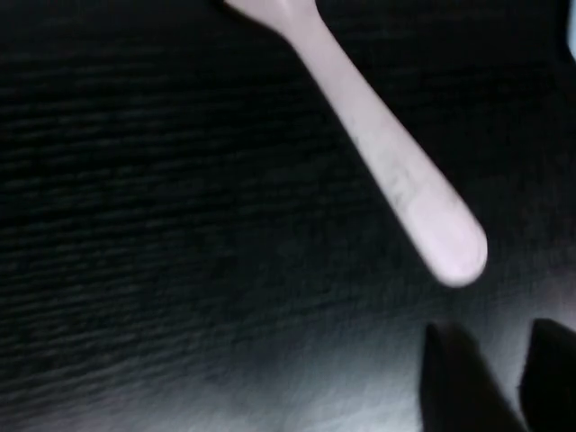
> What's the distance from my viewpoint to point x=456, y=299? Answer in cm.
20.8 cm
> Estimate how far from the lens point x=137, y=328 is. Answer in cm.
17.6 cm
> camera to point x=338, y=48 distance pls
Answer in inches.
7.2 in
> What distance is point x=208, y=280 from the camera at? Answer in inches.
7.1 in
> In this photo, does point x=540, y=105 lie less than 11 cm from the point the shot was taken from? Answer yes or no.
No
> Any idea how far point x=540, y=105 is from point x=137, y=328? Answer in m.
0.167 m
